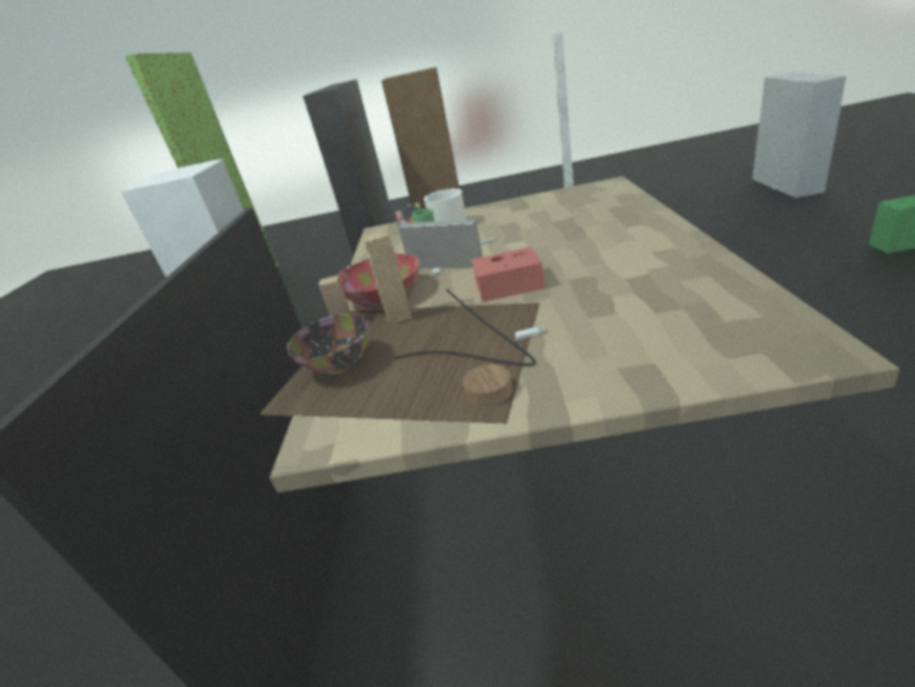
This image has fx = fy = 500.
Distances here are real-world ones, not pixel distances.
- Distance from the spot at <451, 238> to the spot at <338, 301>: 27.7 centimeters
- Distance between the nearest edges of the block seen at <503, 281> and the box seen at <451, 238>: 7.3 centimeters
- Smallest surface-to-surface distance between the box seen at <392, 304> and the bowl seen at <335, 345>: 6.4 centimeters
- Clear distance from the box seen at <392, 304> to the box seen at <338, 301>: 6.5 centimeters
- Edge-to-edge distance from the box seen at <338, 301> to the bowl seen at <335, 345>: 6.5 centimeters
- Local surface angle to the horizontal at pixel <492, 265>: 5°
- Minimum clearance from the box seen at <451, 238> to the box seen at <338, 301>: 22.2 centimeters
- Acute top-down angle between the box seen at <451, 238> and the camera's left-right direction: 23°
